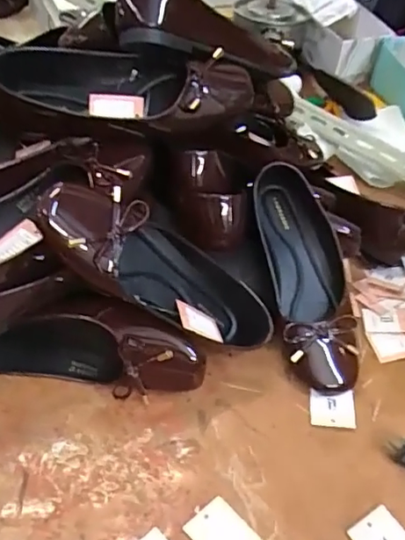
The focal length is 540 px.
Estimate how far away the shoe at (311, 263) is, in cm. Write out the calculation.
Opposite edges: (279, 161), (332, 393)
Physical size across the view ~ 24.9 cm
Size in pixels = sqrt((332 - 279)**2 + (393 - 161)**2) = 238 px
Depth = focal length * physical size / size in pixels = 540 * 24.9 / 238 = 56.5 cm
